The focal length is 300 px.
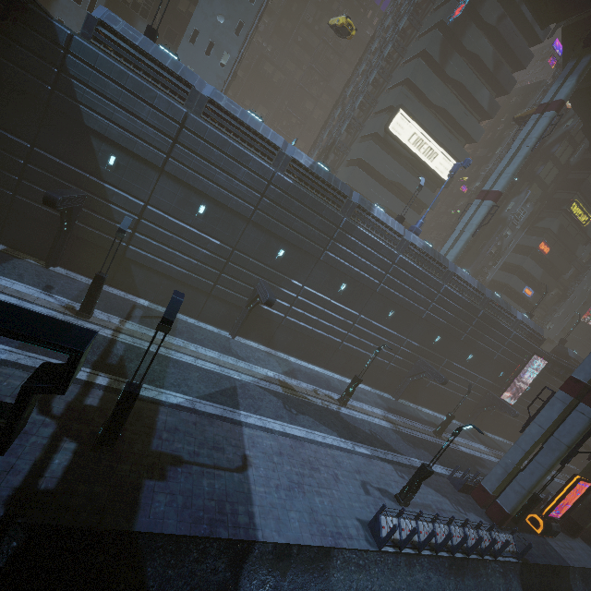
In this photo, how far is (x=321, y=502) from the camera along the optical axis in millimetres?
12523

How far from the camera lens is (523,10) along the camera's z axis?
3145 cm

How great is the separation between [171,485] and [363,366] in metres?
20.9

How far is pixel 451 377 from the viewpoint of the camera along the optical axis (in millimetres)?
31391

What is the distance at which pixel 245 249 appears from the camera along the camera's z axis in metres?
21.0

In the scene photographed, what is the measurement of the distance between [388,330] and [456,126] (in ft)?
86.8

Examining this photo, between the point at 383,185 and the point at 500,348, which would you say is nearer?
the point at 500,348

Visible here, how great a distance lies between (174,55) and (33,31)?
6.63m

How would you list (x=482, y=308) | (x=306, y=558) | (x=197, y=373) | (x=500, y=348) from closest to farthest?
(x=306, y=558), (x=197, y=373), (x=482, y=308), (x=500, y=348)

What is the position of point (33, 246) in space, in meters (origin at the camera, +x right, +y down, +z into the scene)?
(-15.59, -2.94, 17.59)

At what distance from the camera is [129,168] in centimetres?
1752

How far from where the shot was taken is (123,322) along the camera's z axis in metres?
16.6

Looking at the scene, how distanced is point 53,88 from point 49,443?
17.4 meters

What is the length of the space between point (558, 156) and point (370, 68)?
27.2 metres

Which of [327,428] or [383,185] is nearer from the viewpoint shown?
[327,428]

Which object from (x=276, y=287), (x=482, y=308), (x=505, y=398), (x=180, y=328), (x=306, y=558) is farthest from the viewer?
(x=505, y=398)

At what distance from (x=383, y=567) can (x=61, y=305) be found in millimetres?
18987

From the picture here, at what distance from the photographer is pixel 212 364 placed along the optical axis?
17.7 metres

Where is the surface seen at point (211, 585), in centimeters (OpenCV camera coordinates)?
(-247, 848, 863)

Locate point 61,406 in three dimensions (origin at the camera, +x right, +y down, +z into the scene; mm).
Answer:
(-8064, 3833, 10180)

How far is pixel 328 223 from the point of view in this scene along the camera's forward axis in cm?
2178

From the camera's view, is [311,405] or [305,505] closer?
[305,505]

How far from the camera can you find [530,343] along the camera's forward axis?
33.0m
